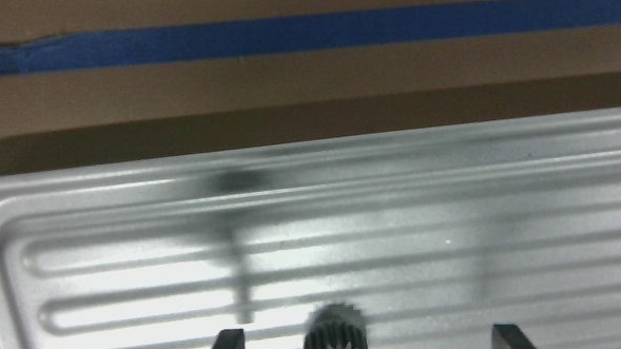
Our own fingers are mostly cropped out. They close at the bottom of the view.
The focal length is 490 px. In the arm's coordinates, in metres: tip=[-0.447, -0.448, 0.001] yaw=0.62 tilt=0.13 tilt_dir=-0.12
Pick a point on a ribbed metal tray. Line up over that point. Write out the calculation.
Ribbed metal tray: at (450, 231)
Going straight down, the gripper lands at: (365, 344)
Gap right in the image ≈ 0.029 m
Gap up in the image ≈ 0.036 m
Image right, in the arm's axes = (cos(yaw), sin(yaw)) = (cos(0.62), sin(0.62)) = (0.814, 0.581)
Image up, in the arm's axes = (-sin(yaw), cos(yaw)) = (-0.581, 0.814)
Move = gap right * image right + gap up * image up = 0.029 * (0.814, 0.581) + 0.036 * (-0.581, 0.814) = (0.003, 0.046) m
Target = tip + move = (-0.447, -0.448) + (0.003, 0.046) = (-0.444, -0.402) m
Length of the move = sqrt(0.003^2 + 0.046^2) = 0.046 m
Lined up before the move (within 0.02 m)? 0.046 >= 0.02, so no
